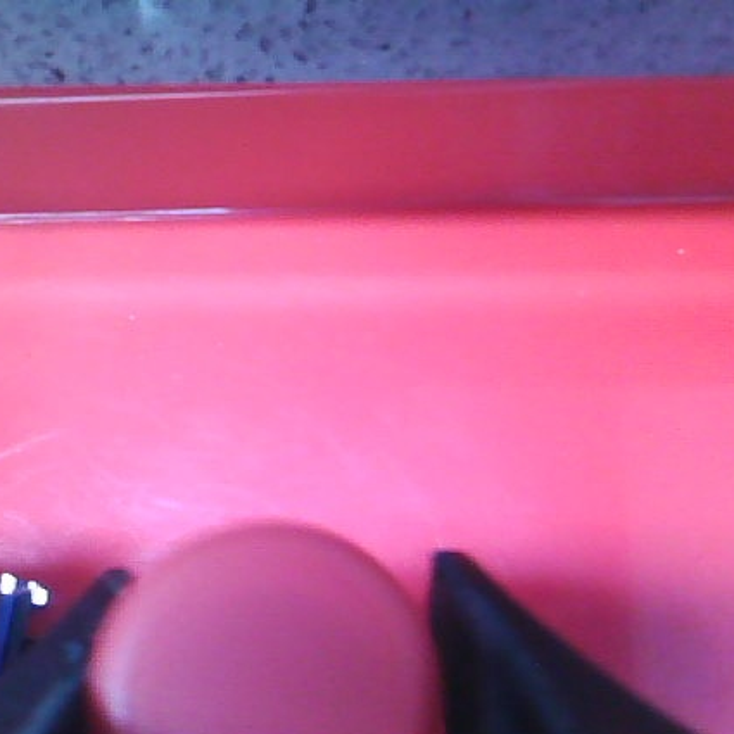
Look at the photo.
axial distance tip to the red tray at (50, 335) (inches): 3.4
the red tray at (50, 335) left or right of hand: left
